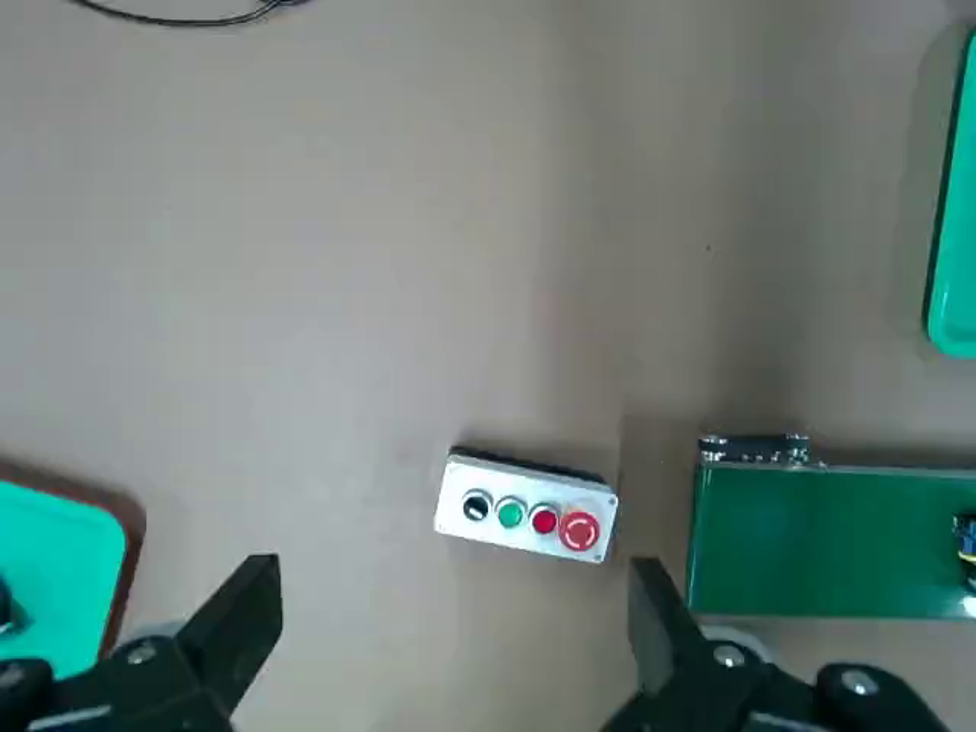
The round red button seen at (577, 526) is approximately thirty-six millimetres in width.
